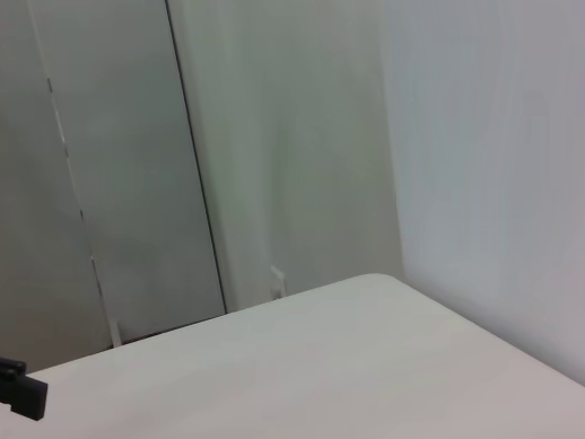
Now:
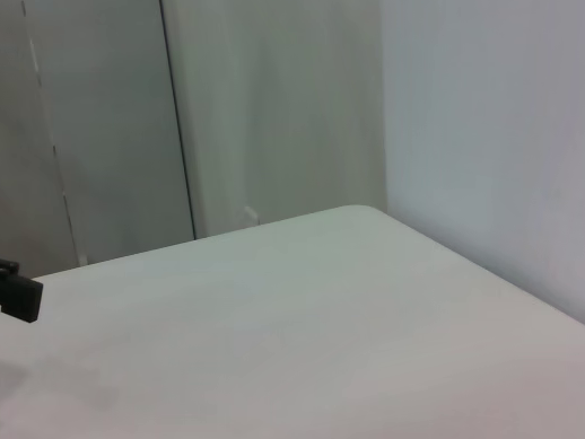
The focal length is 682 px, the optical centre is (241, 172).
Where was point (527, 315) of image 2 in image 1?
[541, 386]
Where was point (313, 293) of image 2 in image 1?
[330, 368]
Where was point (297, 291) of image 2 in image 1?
[315, 366]
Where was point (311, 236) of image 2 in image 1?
[328, 306]
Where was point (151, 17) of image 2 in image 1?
[171, 83]
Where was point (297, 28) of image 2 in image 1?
[308, 96]
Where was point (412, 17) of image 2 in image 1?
[411, 94]
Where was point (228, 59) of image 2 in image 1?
[245, 123]
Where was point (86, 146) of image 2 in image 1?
[112, 210]
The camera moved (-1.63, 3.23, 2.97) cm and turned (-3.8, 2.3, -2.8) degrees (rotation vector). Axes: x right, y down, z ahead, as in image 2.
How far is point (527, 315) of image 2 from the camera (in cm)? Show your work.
Match in image 1: (541, 386)
Lens distortion: small
Corrected for the turn = (541, 386) rotated by (3.8, -2.3, 2.8) degrees = (494, 347)
Shift in x = 494 - 527 = -33 px
Pixels from centre = 494 - 241 = 253 px
Depth = (focal length · move right - pixels from centre · move ahead) / shift = (682 · (-1.63) - 253 · 2.97) / (-33) = (-1111.66 - 751.41) / (-33) = -1863.07 / (-33) = 56.5 cm
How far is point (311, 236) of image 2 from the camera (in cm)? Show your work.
Match in image 1: (328, 306)
Lens distortion: small
Corrected for the turn = (328, 306) rotated by (3.8, -2.3, 2.8) degrees = (294, 262)
Shift in y = 262 - 236 = 26 px
Pixels from centre = 262 - 172 = 90 px
Depth = (focal length · move down - pixels from centre · move ahead) / shift = (682 · 3.23 - 90 · 2.97) / 26 = (2202.86 - 267.3) / 26 = 1935.56 / 26 = 74.4 cm
